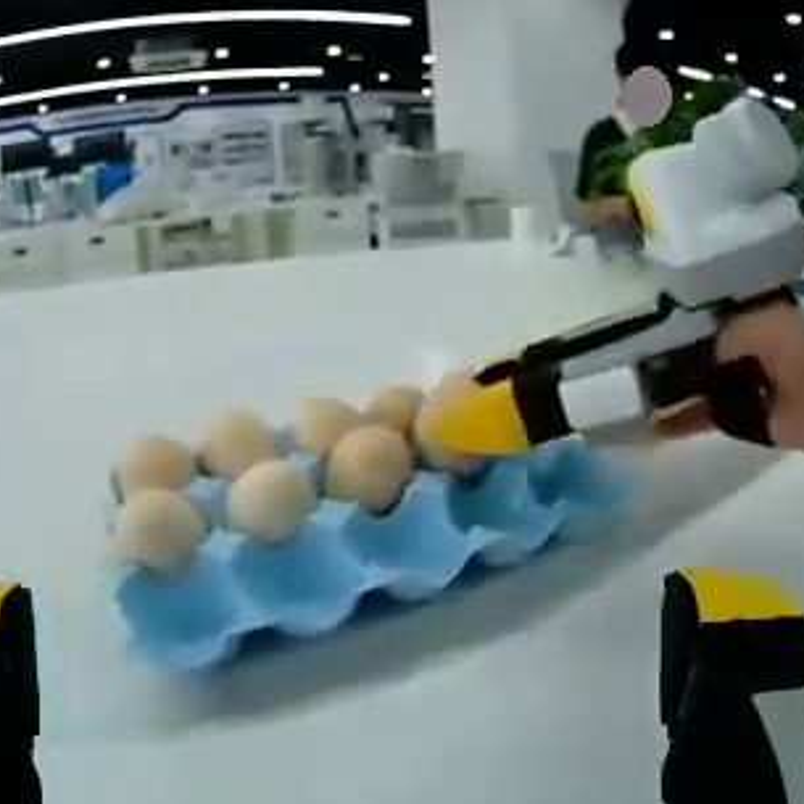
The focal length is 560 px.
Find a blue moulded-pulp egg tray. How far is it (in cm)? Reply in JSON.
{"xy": [249, 589], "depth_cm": 19.7}
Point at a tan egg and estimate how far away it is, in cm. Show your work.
Location: (272, 496)
Opposite edges: (235, 482), (304, 516)
Span in pixels = sqrt((304 - 235)**2 + (516 - 482)**2) = 77 px
Actual span ~ 3.3 cm
Distance = focal length * actual span / span in pixels = 560 * 3.3 / 77 = 24.0 cm
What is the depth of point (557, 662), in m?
0.178
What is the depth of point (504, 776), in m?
0.132
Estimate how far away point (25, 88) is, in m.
5.208
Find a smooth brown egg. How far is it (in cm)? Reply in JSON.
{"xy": [162, 525], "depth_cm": 21.1}
